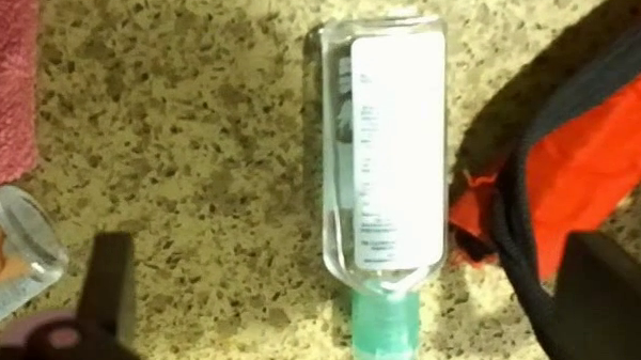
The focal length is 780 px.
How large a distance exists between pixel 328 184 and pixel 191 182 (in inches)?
1.83

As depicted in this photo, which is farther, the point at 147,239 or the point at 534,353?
the point at 534,353

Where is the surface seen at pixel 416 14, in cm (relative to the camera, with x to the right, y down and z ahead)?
(3.0, -5.4, 26.1)

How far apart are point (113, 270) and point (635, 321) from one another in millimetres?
89

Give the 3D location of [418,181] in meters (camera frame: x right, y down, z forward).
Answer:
(0.030, 0.000, 0.251)

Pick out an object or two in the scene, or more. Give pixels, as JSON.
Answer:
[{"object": "clear bottle", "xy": [396, 157]}]

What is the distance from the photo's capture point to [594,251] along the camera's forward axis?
0.156 metres

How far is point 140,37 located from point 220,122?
0.125 feet

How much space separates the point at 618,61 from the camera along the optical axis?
0.249 m

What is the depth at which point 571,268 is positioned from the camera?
16.6 cm

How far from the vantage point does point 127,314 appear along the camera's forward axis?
0.128 metres

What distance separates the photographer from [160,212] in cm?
26.4

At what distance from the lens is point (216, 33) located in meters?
0.251

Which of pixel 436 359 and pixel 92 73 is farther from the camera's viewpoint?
pixel 436 359

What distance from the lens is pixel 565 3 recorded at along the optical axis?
268 millimetres

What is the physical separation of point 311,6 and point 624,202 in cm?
13.1

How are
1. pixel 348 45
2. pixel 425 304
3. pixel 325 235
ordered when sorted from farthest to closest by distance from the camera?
1. pixel 425 304
2. pixel 325 235
3. pixel 348 45

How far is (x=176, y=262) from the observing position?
0.888ft
